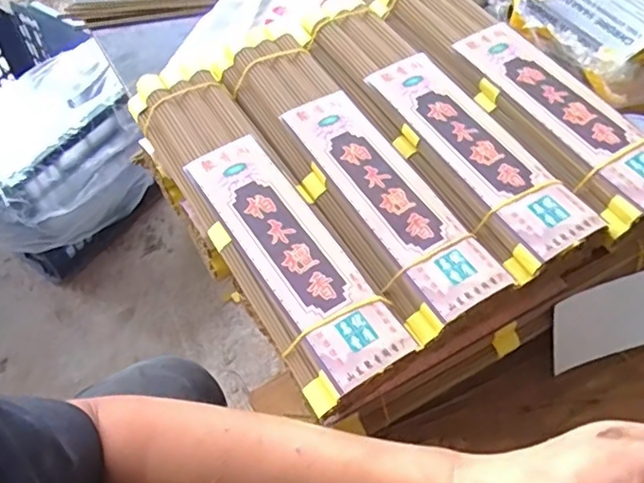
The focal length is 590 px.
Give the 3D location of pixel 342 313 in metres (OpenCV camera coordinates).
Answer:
(0.012, 0.046, 0.379)

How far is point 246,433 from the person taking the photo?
0.34 m

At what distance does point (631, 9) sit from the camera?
573 mm

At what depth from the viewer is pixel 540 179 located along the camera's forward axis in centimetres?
44.1

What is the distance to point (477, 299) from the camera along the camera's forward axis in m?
0.39

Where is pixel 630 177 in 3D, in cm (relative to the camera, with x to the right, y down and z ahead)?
(22.0, -4.6, 44.4)

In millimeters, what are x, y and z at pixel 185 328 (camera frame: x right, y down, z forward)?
(-232, 147, 977)

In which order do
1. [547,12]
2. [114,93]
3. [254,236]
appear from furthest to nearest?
[114,93] > [547,12] > [254,236]

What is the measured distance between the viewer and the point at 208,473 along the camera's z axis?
320 millimetres

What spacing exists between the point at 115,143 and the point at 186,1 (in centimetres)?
27.4

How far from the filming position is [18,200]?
2.512 feet

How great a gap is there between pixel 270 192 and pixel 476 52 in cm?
22.9

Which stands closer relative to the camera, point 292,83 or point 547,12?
point 292,83

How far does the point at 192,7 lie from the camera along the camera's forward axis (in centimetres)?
71.8

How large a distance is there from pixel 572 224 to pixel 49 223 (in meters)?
0.69

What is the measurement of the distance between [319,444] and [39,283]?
32.69 inches

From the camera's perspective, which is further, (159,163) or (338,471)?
(159,163)

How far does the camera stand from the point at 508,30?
20.72 inches

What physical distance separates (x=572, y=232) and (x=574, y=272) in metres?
0.06

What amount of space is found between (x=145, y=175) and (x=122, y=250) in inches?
7.64

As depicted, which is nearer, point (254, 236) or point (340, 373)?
point (340, 373)

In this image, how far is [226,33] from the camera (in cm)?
67.6

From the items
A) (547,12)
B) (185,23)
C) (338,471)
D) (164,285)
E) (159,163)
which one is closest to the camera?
(338,471)
